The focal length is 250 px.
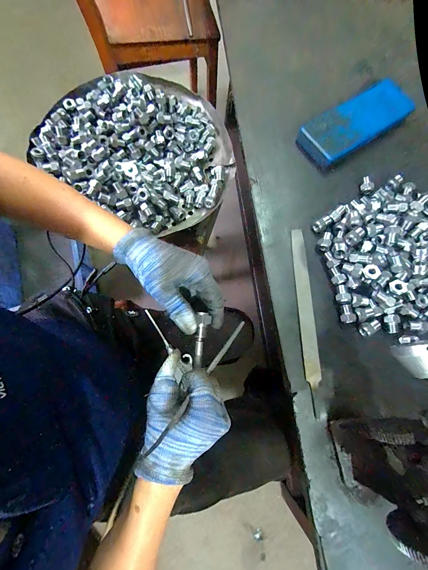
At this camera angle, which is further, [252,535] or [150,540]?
[252,535]

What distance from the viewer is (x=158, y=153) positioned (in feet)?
1.71

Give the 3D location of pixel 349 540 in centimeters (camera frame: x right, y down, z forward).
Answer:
(18.1, 34.3, 33.5)

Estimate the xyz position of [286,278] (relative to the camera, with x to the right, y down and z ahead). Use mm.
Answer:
(126, -11, 435)

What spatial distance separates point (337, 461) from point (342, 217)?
0.39m

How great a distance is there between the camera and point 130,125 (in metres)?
0.51

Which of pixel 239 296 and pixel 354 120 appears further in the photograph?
pixel 239 296

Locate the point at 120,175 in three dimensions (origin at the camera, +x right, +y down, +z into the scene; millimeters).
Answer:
(-175, -207, 470)

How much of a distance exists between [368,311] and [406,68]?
1.992 feet

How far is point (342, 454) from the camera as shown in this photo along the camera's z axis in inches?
13.84

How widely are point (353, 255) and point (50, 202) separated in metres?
0.43

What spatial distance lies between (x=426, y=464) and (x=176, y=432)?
0.25 m

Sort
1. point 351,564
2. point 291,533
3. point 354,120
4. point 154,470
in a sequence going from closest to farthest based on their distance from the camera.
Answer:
point 154,470
point 351,564
point 354,120
point 291,533

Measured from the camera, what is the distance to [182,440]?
0.23 metres

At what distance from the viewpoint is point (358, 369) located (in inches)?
15.05

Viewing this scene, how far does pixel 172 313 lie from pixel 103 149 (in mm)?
381

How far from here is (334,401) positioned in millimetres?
375

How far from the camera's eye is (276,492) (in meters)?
0.85

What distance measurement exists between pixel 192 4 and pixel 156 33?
0.13 metres

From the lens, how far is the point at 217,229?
1102 millimetres

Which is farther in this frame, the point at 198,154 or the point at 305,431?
the point at 198,154

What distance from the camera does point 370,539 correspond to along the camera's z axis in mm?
332

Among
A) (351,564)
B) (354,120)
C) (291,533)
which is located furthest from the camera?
(291,533)
